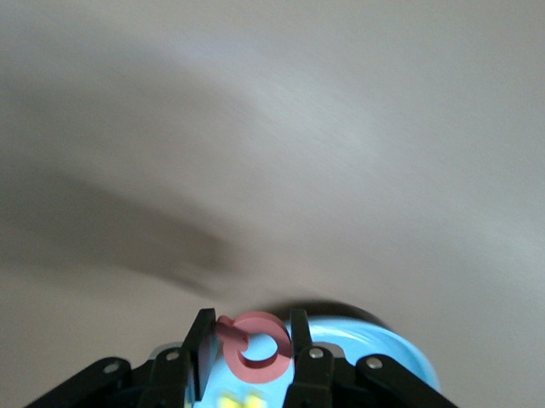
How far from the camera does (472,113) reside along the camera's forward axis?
0.21 m

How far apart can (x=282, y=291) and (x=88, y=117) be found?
160 millimetres

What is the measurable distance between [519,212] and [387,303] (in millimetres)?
119

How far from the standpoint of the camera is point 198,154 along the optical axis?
0.19 m

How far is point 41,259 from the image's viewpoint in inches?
7.65

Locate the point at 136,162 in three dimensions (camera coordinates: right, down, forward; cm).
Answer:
(-7.9, -2.5, 18.9)

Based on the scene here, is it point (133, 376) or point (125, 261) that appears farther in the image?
point (125, 261)

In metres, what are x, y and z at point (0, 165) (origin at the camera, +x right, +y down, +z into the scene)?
(-0.148, -0.022, 0.177)

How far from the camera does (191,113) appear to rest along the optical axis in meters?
0.19

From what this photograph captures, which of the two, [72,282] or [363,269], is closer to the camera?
[72,282]

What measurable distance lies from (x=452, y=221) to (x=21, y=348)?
0.988ft

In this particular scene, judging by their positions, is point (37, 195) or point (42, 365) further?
point (42, 365)

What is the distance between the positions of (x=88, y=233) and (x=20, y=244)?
38mm

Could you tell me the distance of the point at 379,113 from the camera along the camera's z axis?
20.4 cm

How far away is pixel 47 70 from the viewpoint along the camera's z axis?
16.8 centimetres

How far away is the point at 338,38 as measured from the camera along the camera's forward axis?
18.8cm

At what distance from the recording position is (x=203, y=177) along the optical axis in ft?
0.65
